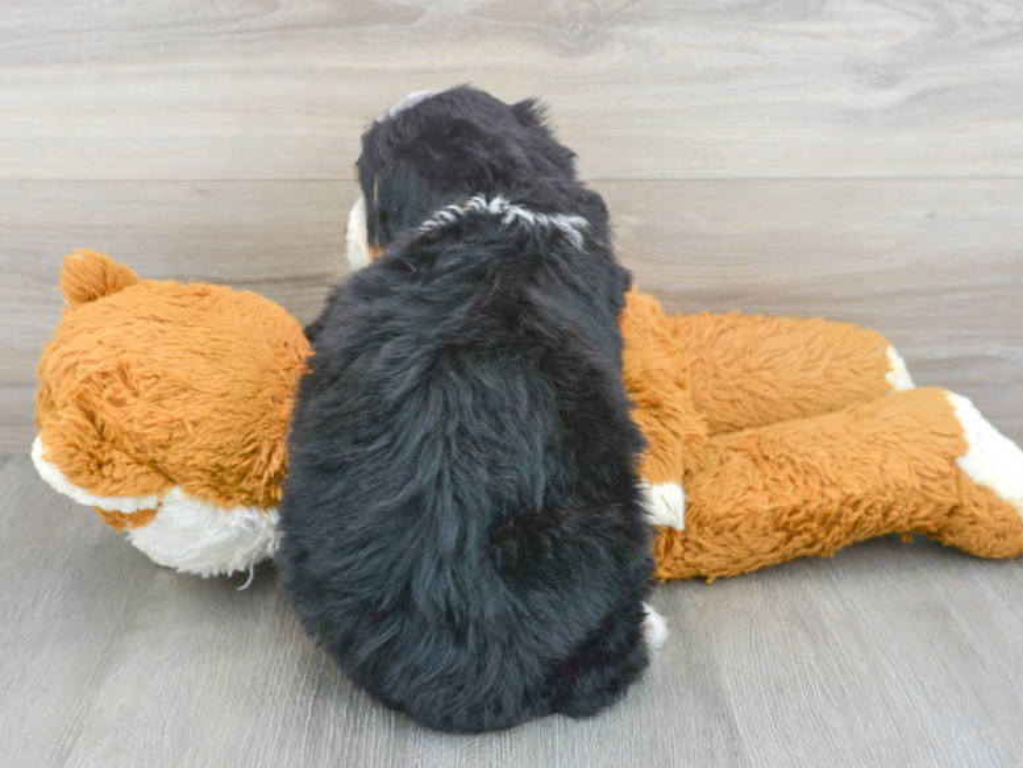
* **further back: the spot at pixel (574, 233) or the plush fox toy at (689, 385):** the plush fox toy at (689, 385)
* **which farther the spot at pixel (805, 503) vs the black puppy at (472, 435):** the spot at pixel (805, 503)
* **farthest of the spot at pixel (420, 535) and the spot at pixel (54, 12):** the spot at pixel (54, 12)
